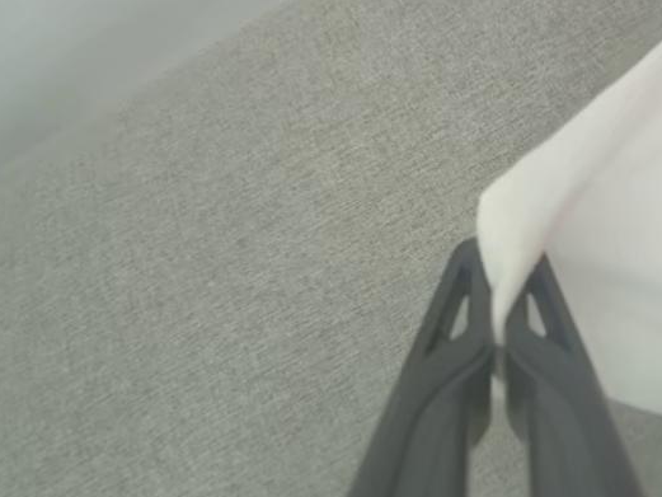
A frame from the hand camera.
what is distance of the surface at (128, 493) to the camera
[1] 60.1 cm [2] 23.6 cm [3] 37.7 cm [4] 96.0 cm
2
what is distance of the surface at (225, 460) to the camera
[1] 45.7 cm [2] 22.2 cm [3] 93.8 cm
2
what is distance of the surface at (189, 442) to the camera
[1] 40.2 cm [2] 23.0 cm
2
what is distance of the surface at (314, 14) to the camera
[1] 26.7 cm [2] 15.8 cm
1
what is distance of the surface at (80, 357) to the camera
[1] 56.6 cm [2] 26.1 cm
2
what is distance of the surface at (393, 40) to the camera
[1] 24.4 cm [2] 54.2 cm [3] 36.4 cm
1
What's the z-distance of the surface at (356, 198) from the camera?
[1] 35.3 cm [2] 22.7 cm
2
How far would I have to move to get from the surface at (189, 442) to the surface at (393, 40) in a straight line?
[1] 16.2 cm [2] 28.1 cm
1
